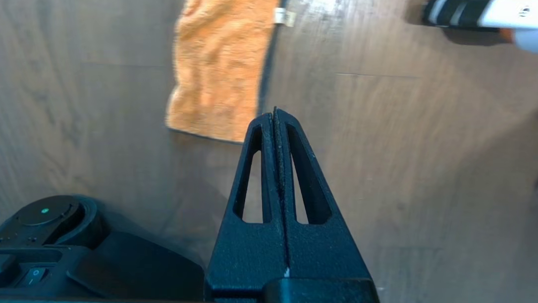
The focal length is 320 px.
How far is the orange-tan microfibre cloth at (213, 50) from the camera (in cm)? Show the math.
Actual size ≈ 13.7 cm
Edges: (175, 42), (270, 64)
Apparent size = √((270 − 175)² + (64 − 42)²) = 98 px
Depth = focal length × actual size / apparent size = 320 × 13.7 / 98 = 44.7 cm
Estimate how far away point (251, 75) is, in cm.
45.8
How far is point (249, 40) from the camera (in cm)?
44.1
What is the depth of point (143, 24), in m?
0.447
